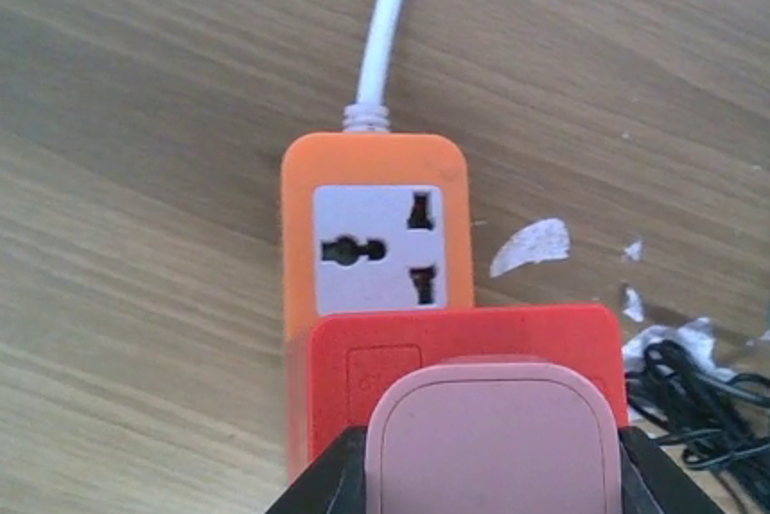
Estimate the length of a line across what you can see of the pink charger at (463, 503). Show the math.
Real span ~ 3.0 cm
Opposite edges: (367, 503), (620, 503)
Apparent span = 620 - 367 = 253 px
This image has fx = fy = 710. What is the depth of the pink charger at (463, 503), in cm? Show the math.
Distance = focal length * real span / apparent span = 710 * 3.0 / 253 = 8.4 cm
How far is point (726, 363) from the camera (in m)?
0.222
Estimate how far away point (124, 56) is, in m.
0.216
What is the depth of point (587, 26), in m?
0.231
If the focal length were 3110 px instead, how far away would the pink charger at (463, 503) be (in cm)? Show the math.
Distance = focal length * real span / apparent span = 3110 * 3.0 / 253 = 36.9 cm
